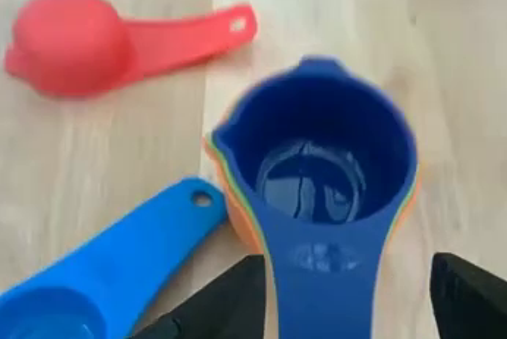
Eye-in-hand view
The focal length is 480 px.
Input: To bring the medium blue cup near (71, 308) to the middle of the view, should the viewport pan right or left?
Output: Left.
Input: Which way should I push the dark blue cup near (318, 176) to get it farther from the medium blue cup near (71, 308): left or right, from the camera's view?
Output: Right.
